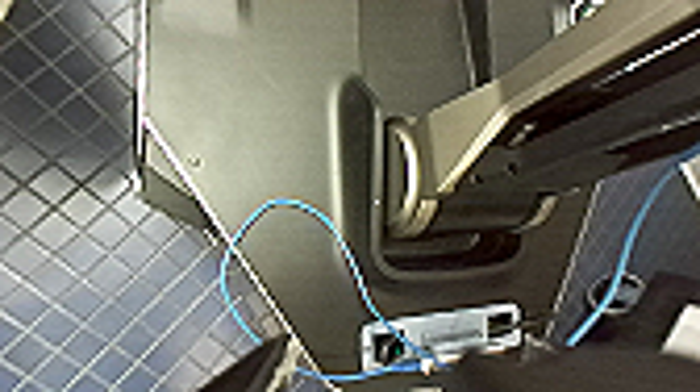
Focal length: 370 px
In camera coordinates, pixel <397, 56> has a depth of 19 inches.
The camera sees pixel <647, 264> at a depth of 42 inches.
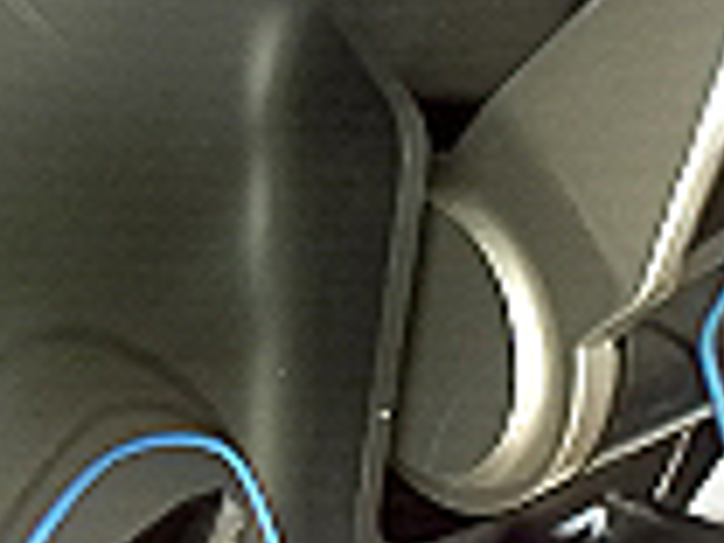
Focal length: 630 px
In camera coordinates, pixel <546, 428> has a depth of 7 inches.
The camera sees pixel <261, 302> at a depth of 9 inches.
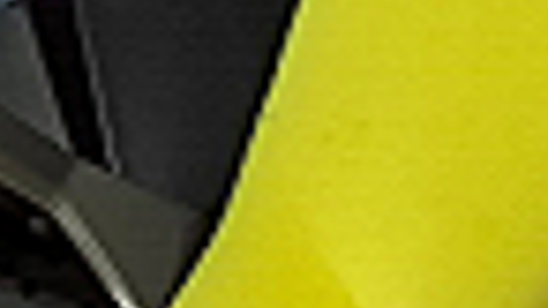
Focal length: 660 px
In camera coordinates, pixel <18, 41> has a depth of 22 inches.
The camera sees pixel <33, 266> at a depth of 14 inches.
